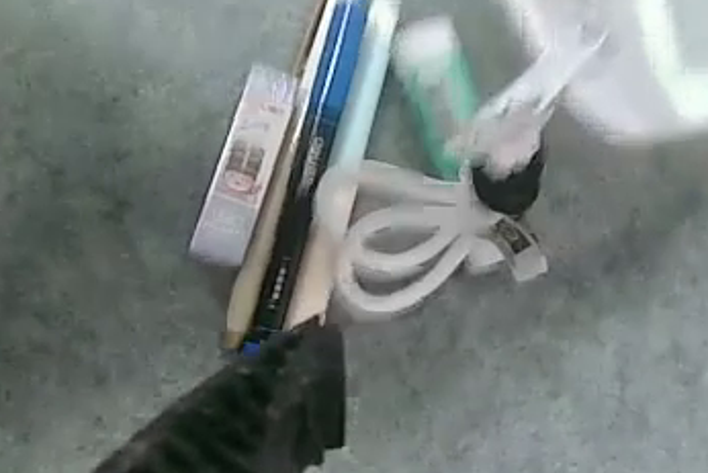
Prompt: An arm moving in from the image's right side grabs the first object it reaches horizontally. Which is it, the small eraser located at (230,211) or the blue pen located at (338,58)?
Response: the blue pen

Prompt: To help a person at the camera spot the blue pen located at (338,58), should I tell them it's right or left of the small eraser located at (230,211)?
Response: right

